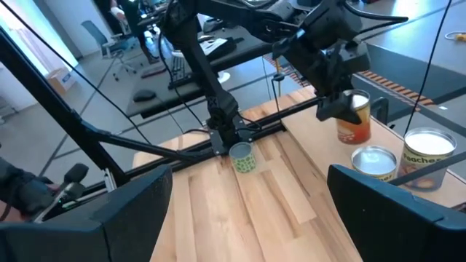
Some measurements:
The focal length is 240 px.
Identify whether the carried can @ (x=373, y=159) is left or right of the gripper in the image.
My answer: right.
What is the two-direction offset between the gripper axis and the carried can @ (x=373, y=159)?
Go 23.4 cm to the right and 12.9 cm down.
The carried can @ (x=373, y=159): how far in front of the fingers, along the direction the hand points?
Approximately 26.5 cm.
